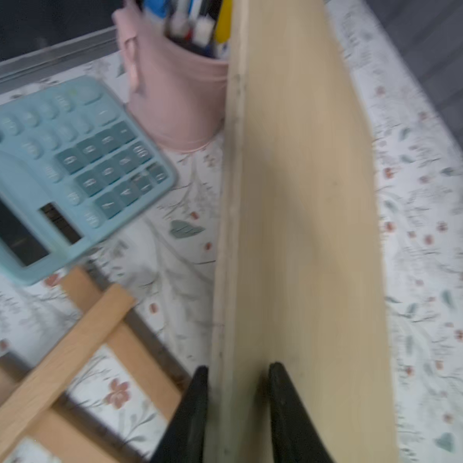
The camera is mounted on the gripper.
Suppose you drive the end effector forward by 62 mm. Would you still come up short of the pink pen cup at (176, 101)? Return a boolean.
True

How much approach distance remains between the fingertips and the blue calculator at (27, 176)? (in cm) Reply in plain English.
Depth-wise, along the approach, the blue calculator at (27, 176) lies in front of the fingers by 12.4 cm.

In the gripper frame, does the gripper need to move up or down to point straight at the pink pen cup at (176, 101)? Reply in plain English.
In gripper coordinates, the vertical direction toward the pink pen cup at (176, 101) is up.

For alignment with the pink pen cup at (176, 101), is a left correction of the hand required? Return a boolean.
True

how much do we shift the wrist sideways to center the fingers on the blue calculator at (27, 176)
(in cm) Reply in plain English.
The off-center distance of the blue calculator at (27, 176) from the gripper centerline is 15.3 cm left.

